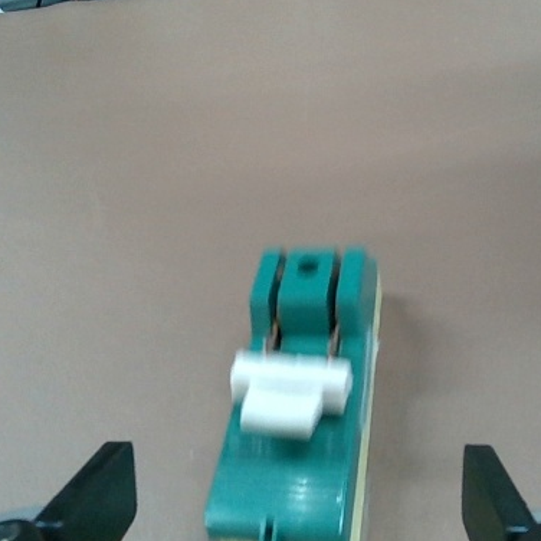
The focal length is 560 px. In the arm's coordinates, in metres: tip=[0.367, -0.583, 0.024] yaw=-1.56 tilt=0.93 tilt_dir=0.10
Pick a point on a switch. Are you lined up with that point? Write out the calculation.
Switch: at (294, 417)
Spot straight below the gripper: (300, 478)
Gap right in the picture ~ 0.000 m
Gap up in the picture ~ 0.013 m
Picture right, in the arm's axes = (cos(yaw), sin(yaw)) = (cos(-1.56), sin(-1.56)) = (0.011, -1.000)
Picture up, in the arm's axes = (-sin(yaw), cos(yaw)) = (1.000, 0.011)
Move = gap right * picture right + gap up * picture up = 0.000 * (0.011, -1.000) + 0.013 * (1.000, 0.011) = (0.013, 0.000) m
New position = tip + move = (0.367, -0.583) + (0.013, 0.000) = (0.380, -0.583) m
Length of the move = sqrt(0.013**2 + 0.000**2) = 0.013 m
Lined up (within 0.02 m)? 0.013 < 0.02, so yes
